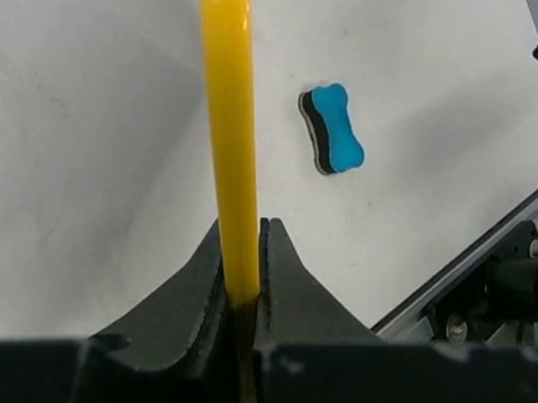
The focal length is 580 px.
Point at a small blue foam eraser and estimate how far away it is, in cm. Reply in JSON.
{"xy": [324, 106], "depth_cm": 46.9}
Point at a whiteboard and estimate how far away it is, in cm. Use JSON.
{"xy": [16, 187], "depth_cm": 34.3}
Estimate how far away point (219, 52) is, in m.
0.069
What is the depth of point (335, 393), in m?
0.032
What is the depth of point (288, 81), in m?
0.477
